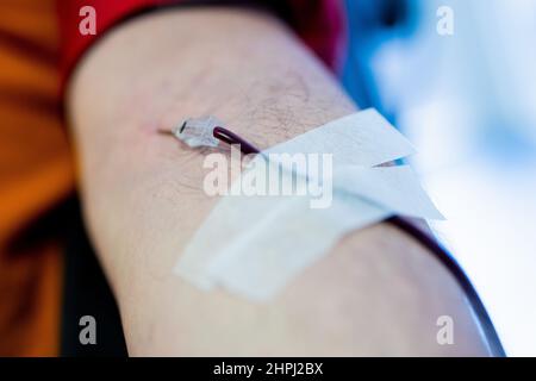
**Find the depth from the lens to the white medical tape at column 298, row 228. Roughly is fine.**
29 cm

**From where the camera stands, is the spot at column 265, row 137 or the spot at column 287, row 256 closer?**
the spot at column 287, row 256

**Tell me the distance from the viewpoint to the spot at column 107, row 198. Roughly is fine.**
39 cm

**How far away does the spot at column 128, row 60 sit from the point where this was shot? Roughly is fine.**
42 cm

